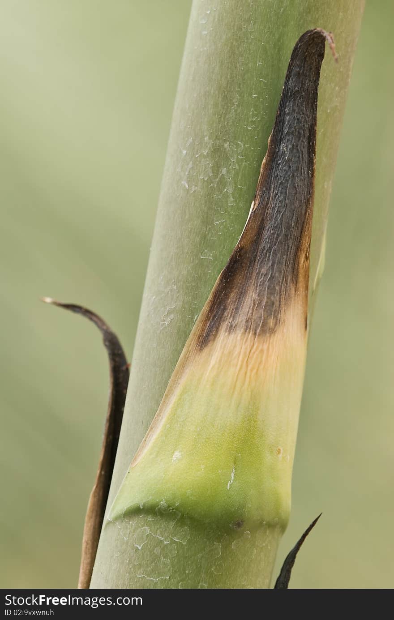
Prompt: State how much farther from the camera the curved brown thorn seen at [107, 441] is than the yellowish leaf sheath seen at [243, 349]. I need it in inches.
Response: 1.2 inches

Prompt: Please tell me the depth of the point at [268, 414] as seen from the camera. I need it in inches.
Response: 6.0 inches

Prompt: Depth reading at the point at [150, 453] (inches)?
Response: 6.2 inches

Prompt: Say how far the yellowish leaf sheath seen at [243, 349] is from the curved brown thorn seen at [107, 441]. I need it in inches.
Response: 1.8 inches

